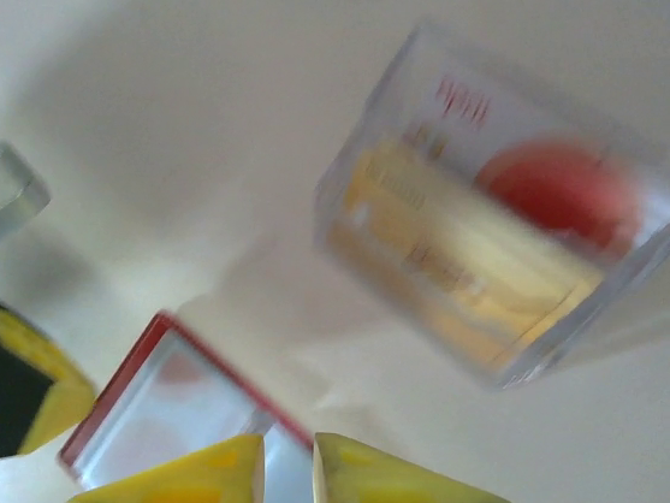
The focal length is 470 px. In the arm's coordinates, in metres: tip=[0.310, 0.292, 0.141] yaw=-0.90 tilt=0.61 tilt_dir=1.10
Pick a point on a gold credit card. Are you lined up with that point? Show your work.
Gold credit card: at (490, 282)
Spot straight below the gripper: (367, 386)
Error right in the picture: about 0.048 m
Error up in the picture: about 0.043 m
Picture right, in the arm's axes = (cos(yaw), sin(yaw)) = (cos(-0.90), sin(-0.90)) = (0.622, -0.783)
Picture up, in the arm's axes = (-sin(yaw), cos(yaw)) = (0.783, 0.622)
Move = error right * picture right + error up * picture up = 0.048 * (0.622, -0.783) + 0.043 * (0.783, 0.622) = (0.064, -0.011) m
New position = tip + move = (0.310, 0.292) + (0.064, -0.011) = (0.374, 0.281) m
Length of the move = sqrt(0.064^2 + (-0.011)^2) = 0.065 m
Lined up (within 0.02 m)? 0.065 >= 0.02, so no
